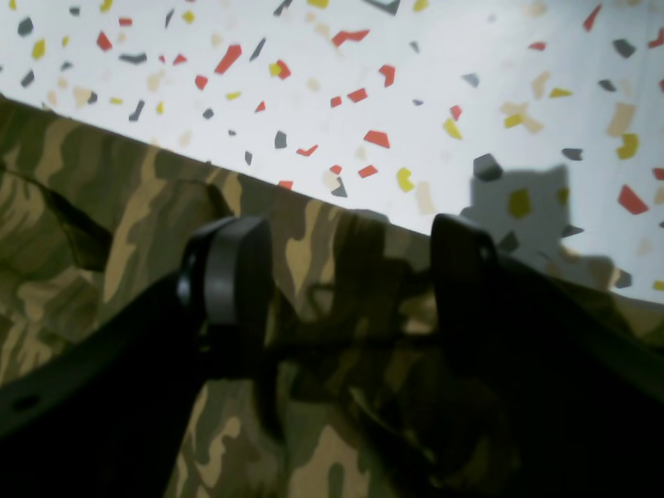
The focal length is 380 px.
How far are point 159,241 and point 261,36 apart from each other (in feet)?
0.435

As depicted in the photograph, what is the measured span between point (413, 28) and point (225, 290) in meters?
0.192

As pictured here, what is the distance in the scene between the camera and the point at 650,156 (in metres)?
0.176

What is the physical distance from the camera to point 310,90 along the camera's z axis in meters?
0.213

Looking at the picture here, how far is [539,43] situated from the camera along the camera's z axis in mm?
193

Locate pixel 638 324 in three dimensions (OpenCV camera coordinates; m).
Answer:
(0.137, 0.034, 0.163)

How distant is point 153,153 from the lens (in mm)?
220

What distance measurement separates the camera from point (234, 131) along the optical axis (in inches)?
8.59

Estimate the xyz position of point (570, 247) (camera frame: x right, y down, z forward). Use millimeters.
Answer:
(116, 0, 180)

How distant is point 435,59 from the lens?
0.663ft

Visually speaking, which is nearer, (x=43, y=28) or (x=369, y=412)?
(x=369, y=412)

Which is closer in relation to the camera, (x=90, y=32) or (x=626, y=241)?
(x=626, y=241)

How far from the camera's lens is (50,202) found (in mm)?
226

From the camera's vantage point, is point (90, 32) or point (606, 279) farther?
point (90, 32)

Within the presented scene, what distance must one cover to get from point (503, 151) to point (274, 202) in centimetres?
12.1

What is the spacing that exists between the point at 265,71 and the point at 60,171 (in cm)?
13.4

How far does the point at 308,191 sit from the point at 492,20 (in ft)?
0.440

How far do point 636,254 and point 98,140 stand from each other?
29.3 centimetres

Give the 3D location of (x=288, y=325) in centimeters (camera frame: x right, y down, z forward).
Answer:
(-2.2, 3.9, 19.4)

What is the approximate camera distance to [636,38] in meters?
0.183

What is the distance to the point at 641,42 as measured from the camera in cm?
18.2
